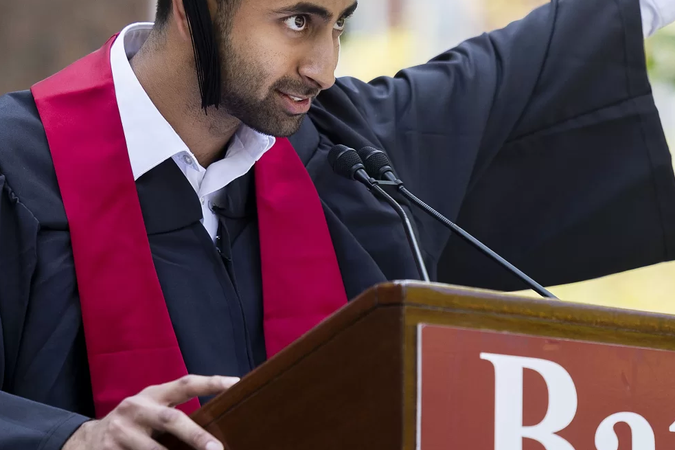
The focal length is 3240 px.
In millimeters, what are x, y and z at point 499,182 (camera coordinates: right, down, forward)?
(316, -83, 6298)

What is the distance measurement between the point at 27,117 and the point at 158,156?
0.74 feet

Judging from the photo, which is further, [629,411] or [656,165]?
[656,165]

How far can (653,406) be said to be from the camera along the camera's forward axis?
11.8ft

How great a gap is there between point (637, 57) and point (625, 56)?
3 centimetres

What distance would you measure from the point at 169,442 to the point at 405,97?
2.40 metres

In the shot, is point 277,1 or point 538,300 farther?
point 277,1

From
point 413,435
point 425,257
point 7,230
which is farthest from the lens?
point 425,257

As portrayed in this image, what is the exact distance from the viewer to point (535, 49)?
6332 millimetres

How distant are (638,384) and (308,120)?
2.44m

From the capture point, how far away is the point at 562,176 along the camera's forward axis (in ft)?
20.6

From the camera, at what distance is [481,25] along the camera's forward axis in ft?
134

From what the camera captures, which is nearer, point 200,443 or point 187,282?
point 200,443

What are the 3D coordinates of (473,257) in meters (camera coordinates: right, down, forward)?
(0.26, 0.06, 6.20)

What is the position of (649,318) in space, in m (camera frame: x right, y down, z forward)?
(0.35, 0.10, 3.60)

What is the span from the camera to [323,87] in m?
5.27

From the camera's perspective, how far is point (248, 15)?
17.4ft

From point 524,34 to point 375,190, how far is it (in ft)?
5.10

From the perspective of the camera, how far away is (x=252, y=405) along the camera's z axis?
3.63m

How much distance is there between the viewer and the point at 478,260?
20.3 ft

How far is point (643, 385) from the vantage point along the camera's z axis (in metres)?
3.58

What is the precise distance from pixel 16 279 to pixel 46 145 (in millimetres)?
424

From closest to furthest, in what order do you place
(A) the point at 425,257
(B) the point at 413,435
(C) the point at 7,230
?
(B) the point at 413,435 < (C) the point at 7,230 < (A) the point at 425,257
